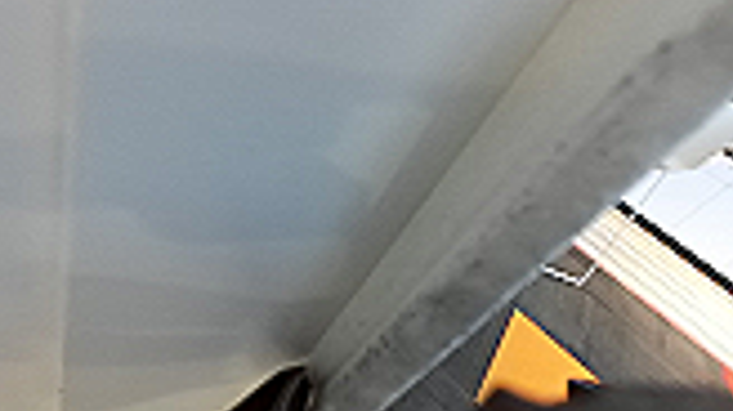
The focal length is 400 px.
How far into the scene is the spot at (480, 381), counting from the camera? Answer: Roughly 145.2 cm from the viewpoint.
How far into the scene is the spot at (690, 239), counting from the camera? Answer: Roughly 325.0 cm from the viewpoint.
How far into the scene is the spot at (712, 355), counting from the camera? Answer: Roughly 240.6 cm from the viewpoint.
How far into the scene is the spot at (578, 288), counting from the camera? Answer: Roughly 230.9 cm from the viewpoint.
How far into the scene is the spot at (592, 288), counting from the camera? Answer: Roughly 238.6 cm from the viewpoint.
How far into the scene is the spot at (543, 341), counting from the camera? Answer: Roughly 180.2 cm from the viewpoint.
